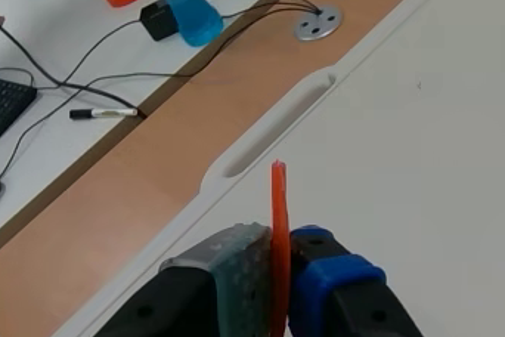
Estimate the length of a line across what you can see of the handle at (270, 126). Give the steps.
Real size ≈ 12.5 cm
Edges: (202, 191), (332, 68)
Apparent size = √((332 - 202)² + (191 - 68)²) = 179 px
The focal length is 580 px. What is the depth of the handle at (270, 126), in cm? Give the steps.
Distance from the camera = focal length · real size / apparent size = 580 · 12.5 / 179 = 40.5 cm
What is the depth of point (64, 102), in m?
0.945
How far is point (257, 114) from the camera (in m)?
0.771
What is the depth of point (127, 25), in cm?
102.9
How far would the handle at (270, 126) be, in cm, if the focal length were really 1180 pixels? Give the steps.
Distance from the camera = focal length · real size / apparent size = 1180 · 12.5 / 179 = 82.4 cm
